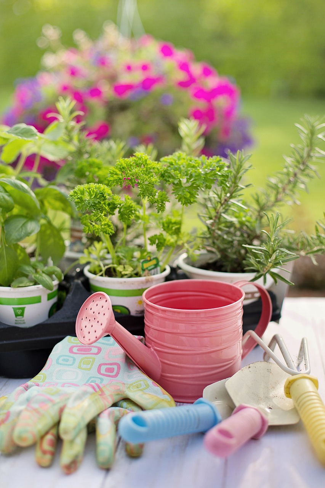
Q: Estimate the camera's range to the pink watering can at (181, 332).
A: approx. 71.3 centimeters
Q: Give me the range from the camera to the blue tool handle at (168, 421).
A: approx. 62.3 centimeters
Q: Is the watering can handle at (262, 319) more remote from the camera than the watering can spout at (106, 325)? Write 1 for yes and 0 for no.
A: 1
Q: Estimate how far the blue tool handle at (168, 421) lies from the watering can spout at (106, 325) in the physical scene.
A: approx. 12.4 centimeters
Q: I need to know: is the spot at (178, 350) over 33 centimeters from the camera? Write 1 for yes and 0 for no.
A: 1
